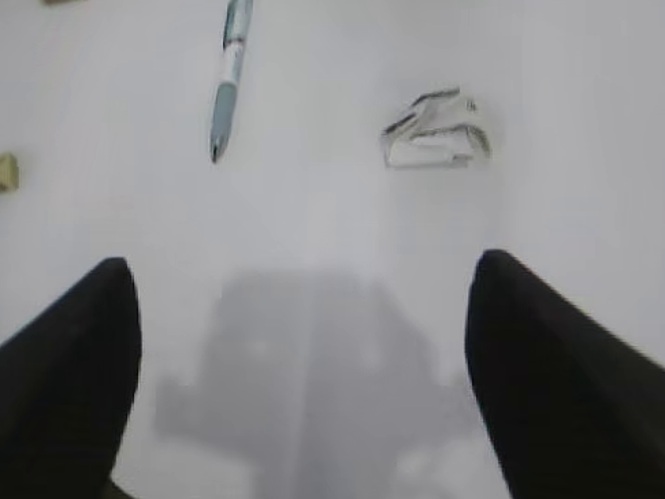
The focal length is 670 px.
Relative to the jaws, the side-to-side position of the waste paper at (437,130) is eight centimetres right.
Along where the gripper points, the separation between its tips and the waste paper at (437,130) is twenty-six centimetres.
